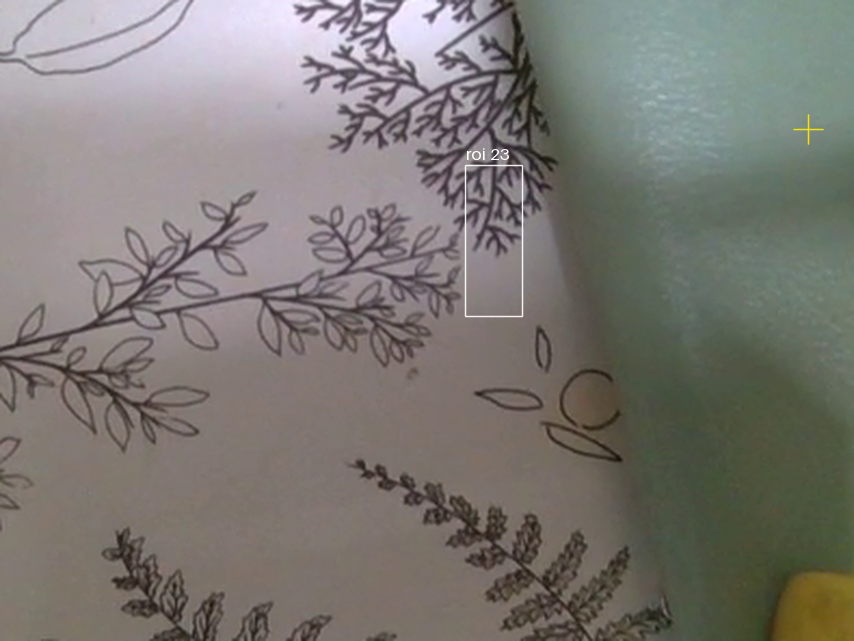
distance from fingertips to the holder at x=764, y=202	0.061 meters
